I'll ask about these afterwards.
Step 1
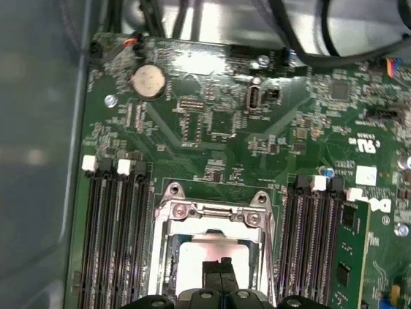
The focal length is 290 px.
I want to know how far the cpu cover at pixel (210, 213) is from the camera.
18.0 cm

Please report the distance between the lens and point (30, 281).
14.5 cm

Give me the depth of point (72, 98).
17.2 cm

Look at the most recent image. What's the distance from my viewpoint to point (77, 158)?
18.2 cm

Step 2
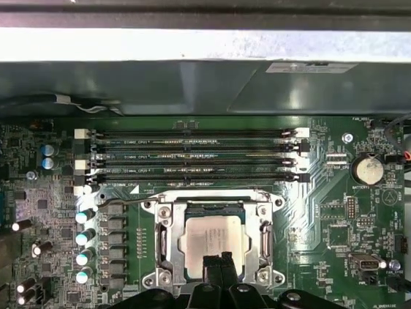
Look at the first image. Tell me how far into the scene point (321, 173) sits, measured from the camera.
18.7 cm

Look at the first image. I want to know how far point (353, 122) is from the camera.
18.8 cm

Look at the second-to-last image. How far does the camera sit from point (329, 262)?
18.2 cm

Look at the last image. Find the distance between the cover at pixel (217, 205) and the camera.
20.5 cm

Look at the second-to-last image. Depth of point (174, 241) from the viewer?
18.1 cm

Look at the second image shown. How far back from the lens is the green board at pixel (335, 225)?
21.4 cm

